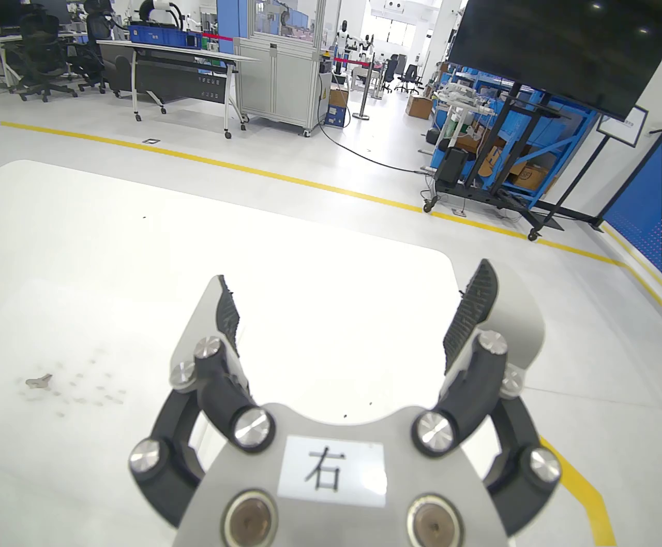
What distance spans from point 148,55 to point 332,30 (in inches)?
84.18

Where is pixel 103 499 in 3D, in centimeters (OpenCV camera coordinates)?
(-19.4, 20.0, 17.3)

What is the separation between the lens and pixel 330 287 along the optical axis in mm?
383

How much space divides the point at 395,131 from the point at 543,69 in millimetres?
2637

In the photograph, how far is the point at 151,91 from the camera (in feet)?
8.526

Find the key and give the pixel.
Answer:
(38, 382)

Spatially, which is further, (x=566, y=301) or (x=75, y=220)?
(x=566, y=301)

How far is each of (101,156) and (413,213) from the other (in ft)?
8.739

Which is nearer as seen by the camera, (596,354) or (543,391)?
(543,391)

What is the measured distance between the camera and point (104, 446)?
0.652 ft

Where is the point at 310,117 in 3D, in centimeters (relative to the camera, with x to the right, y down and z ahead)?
(-31.3, -176.6, 306.9)

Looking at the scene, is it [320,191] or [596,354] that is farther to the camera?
[320,191]

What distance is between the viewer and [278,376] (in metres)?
0.275

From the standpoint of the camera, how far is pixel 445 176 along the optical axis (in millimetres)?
2175

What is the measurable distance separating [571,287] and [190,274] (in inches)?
88.47

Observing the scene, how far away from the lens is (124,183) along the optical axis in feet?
1.593

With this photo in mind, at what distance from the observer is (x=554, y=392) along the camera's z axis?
3.453 ft

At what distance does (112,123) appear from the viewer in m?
2.445
